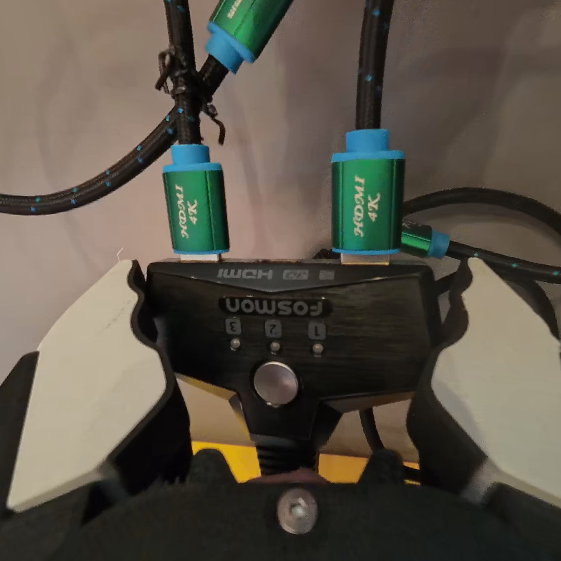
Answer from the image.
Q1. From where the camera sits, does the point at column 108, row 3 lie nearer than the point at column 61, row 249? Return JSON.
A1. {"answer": true}

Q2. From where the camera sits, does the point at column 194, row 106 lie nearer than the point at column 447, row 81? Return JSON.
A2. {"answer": true}

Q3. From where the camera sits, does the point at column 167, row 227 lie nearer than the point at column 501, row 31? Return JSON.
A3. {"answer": false}

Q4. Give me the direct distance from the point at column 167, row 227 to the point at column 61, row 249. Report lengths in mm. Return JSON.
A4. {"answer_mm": 82}

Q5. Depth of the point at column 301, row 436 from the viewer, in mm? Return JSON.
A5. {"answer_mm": 110}

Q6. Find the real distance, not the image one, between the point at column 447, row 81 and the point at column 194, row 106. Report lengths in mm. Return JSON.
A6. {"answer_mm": 115}

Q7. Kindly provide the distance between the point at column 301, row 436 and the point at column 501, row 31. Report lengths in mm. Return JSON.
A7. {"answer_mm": 176}

